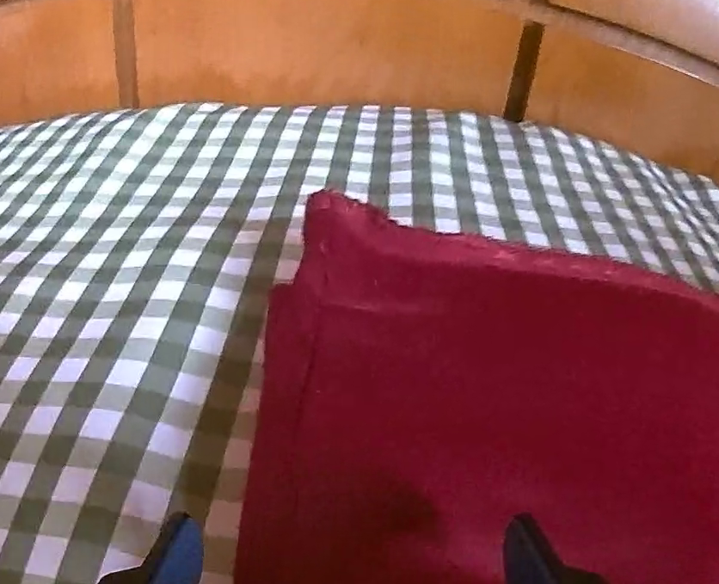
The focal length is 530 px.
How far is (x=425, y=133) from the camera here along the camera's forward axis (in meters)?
0.435

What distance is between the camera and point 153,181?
0.365m

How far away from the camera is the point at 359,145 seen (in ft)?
1.377

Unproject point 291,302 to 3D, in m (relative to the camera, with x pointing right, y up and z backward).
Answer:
(-0.028, -0.004, -0.221)

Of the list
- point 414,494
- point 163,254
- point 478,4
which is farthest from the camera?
point 478,4

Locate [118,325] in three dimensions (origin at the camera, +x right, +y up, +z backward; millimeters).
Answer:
(-116, -13, -240)

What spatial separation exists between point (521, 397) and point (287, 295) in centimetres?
10.4

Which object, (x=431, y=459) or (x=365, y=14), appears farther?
(x=365, y=14)

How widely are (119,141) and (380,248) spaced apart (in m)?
0.288

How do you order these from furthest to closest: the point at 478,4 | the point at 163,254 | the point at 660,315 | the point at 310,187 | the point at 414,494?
the point at 478,4, the point at 310,187, the point at 163,254, the point at 660,315, the point at 414,494

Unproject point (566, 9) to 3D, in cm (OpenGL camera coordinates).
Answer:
(19.4, 28.3, -43.9)

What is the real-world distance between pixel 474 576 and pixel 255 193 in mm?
285

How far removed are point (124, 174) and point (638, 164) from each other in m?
0.458

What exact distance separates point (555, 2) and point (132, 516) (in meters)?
0.522

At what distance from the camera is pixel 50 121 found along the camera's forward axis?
1.486ft

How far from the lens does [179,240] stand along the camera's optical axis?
0.303 meters

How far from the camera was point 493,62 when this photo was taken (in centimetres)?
48.3

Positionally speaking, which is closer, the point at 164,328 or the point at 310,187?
the point at 164,328

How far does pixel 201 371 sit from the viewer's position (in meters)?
0.219

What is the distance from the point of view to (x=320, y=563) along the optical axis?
0.436 ft

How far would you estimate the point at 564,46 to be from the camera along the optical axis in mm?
459

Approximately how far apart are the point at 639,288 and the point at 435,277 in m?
0.105

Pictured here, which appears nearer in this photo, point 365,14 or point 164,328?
point 164,328
